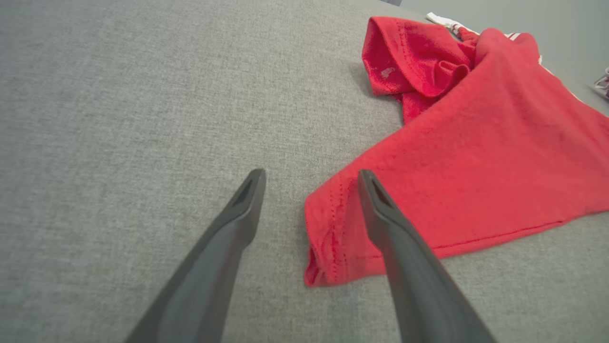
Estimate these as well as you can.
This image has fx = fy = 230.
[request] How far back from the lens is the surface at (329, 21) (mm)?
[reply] About 228 millimeters from the camera.
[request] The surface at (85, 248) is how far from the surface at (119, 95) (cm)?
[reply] 8.1 centimeters or so.
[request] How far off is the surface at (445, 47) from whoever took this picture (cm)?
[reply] Around 16.1 centimeters.
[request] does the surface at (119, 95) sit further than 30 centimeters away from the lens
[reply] no
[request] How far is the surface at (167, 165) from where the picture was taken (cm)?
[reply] Estimated at 11.0 centimeters.
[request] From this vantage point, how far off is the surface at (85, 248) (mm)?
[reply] 87 millimeters from the camera.
